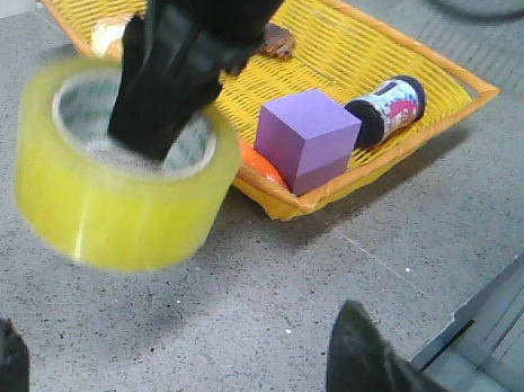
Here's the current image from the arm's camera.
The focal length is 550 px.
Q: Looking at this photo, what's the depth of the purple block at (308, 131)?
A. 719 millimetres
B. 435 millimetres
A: B
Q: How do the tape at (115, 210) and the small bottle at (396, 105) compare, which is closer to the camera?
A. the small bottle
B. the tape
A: B
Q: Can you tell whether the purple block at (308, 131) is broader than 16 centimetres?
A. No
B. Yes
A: A
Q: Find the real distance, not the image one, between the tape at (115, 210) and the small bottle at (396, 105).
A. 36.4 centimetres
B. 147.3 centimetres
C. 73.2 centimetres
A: A
